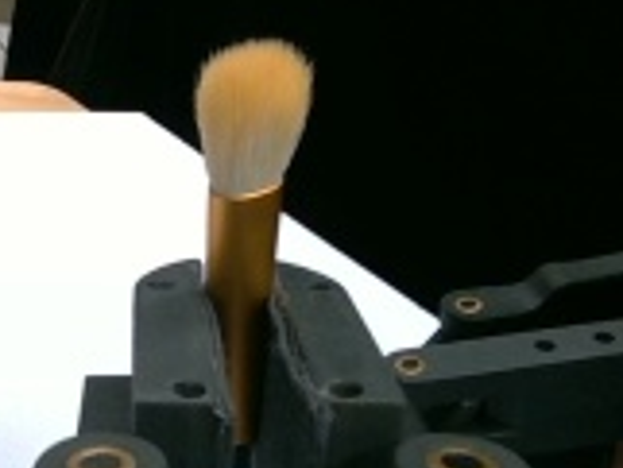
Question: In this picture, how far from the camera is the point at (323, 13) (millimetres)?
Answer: 1220mm from the camera.

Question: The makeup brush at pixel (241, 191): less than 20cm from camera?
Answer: yes

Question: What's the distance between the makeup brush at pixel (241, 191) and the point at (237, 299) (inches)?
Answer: Somewhere around 0.6in.

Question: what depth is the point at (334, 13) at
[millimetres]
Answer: Approximately 1209mm.

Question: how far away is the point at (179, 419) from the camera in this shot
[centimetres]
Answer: The point at (179, 419) sits about 7.8cm away.

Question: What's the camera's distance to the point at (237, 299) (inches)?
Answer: It's roughly 3.9in from the lens.

